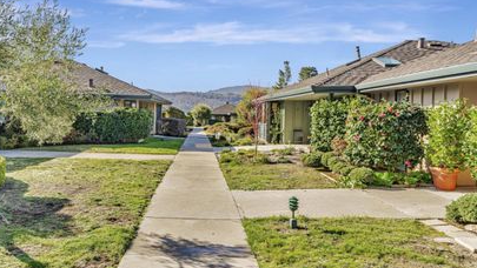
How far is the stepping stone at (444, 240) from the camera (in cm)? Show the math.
Endpoints: (433, 239), (454, 241)
Actual size ≈ 31.3 cm
Size in the image = √((454 − 433)² + (241 − 239)²) = 21 px
Focal length ≈ 360 px
Depth = focal length × actual size / size in the image = 360 × 31.3 / 21 = 536.6 cm
